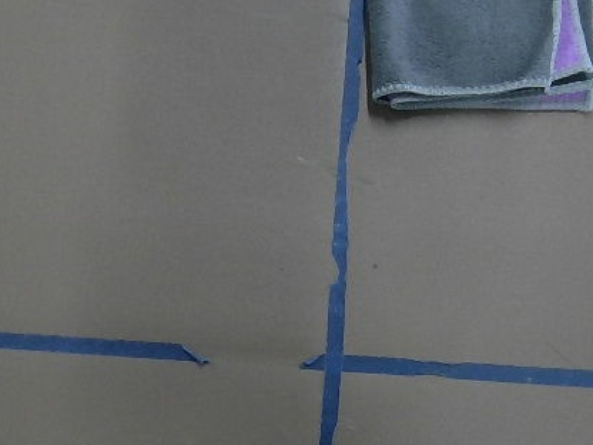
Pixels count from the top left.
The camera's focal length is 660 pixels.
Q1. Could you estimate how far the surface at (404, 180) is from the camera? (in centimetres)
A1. Approximately 38.9 cm.

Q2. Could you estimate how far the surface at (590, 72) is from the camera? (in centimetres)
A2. Approximately 36.8 cm.

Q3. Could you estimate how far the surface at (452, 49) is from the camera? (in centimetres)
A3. Approximately 38.2 cm.

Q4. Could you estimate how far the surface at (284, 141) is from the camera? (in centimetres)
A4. Approximately 39.7 cm.

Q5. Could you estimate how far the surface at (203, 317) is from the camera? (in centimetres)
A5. Approximately 38.9 cm.

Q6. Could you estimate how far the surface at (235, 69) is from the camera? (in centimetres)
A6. Approximately 40.5 cm.

